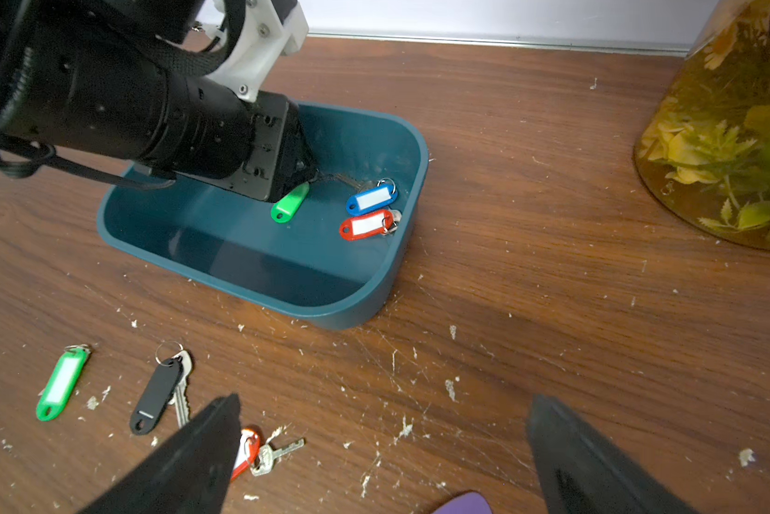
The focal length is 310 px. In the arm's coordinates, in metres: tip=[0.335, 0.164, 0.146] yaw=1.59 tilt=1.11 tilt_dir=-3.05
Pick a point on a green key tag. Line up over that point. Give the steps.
Green key tag: at (53, 402)
Going straight down, the gripper lands at: (404, 452)
Error right in the picture ≈ -0.273 m
Error up in the picture ≈ 0.032 m
Picture right, in the arm's axes = (cos(yaw), sin(yaw)) = (cos(1.59), sin(1.59)) = (-0.019, 1.000)
Picture up, in the arm's axes = (-sin(yaw), cos(yaw)) = (-1.000, -0.019)
Move = error right × picture right + error up × picture up = -0.273 × (-0.019, 1.000) + 0.032 × (-1.000, -0.019) = (-0.027, -0.274) m
New position = tip + move = (0.335, 0.164) + (-0.027, -0.274) = (0.308, -0.110) m
Distance to move = √((-0.027)² + (-0.274)²) = 0.275 m
Lined up to begin with (within 0.02 m)? 0.275 ≥ 0.02, so no
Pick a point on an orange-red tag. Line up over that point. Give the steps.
Orange-red tag: at (251, 440)
Going straight down, the gripper lands at: (404, 452)
Error right in the picture ≈ -0.102 m
Error up in the picture ≈ 0.007 m
Picture right, in the arm's axes = (cos(yaw), sin(yaw)) = (cos(1.59), sin(1.59)) = (-0.019, 1.000)
Picture up, in the arm's axes = (-sin(yaw), cos(yaw)) = (-1.000, -0.019)
Move = error right × picture right + error up × picture up = -0.102 × (-0.019, 1.000) + 0.007 × (-1.000, -0.019) = (-0.005, -0.102) m
New position = tip + move = (0.335, 0.164) + (-0.005, -0.102) = (0.330, 0.062) m
Distance to move = √((-0.005)² + (-0.102)²) = 0.102 m
Lined up to begin with (within 0.02 m)? 0.102 ≥ 0.02, so no
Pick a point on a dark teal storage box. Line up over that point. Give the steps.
Dark teal storage box: at (207, 233)
Going straight down, the gripper lands at: (404, 452)
Error right in the picture ≈ -0.187 m
Error up in the picture ≈ 0.175 m
Picture right, in the arm's axes = (cos(yaw), sin(yaw)) = (cos(1.59), sin(1.59)) = (-0.019, 1.000)
Picture up, in the arm's axes = (-sin(yaw), cos(yaw)) = (-1.000, -0.019)
Move = error right × picture right + error up × picture up = -0.187 × (-0.019, 1.000) + 0.175 × (-1.000, -0.019) = (-0.171, -0.190) m
New position = tip + move = (0.335, 0.164) + (-0.171, -0.190) = (0.164, -0.026) m
Distance to move = √((-0.171)² + (-0.190)²) = 0.256 m
Lined up to begin with (within 0.02 m)? 0.256 ≥ 0.02, so no
